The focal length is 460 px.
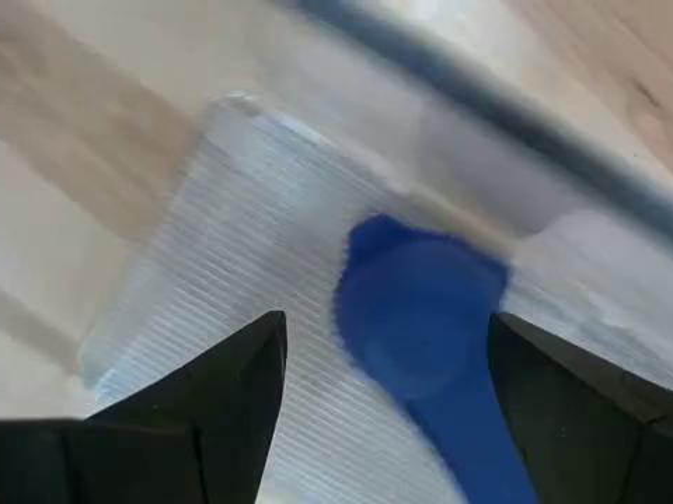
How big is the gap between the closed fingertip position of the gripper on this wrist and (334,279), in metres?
0.048

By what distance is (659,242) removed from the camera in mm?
142

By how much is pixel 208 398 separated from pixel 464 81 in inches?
4.50

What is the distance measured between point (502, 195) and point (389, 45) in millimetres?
57

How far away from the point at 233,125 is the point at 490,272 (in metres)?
0.093

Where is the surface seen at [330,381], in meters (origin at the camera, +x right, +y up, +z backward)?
(-0.002, -0.046, -0.163)

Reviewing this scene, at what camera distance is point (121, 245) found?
15.6cm

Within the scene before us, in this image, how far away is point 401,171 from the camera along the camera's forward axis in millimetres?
142

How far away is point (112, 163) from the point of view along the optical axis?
14.9 centimetres

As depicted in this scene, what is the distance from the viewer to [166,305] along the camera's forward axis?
0.525 feet

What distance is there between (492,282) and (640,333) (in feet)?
0.182

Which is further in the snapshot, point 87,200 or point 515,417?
point 87,200

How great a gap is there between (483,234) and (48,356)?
161 millimetres

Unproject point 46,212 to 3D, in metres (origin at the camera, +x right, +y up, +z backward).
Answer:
(-0.097, 0.013, -0.155)

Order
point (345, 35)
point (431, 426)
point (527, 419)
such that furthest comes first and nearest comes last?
1. point (431, 426)
2. point (345, 35)
3. point (527, 419)

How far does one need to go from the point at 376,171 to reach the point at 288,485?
0.124 metres

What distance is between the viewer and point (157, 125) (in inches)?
5.69

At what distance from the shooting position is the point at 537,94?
13.4cm

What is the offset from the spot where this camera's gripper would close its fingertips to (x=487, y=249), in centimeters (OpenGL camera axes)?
(3.6, 2.0, -3.8)

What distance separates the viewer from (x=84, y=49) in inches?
5.52

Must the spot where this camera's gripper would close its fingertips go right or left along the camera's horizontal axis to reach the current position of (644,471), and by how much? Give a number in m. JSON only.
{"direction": "right", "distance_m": 0.026}

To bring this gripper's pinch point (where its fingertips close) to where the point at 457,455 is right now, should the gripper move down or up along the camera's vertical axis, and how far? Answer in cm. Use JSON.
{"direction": "down", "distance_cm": 5.4}

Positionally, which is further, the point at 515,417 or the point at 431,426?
the point at 431,426

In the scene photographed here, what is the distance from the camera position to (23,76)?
0.471 ft

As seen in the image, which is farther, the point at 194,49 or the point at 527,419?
the point at 194,49

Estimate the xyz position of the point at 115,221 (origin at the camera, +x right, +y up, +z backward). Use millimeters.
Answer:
(-74, 10, -154)

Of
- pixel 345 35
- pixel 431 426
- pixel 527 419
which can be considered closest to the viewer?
pixel 527 419
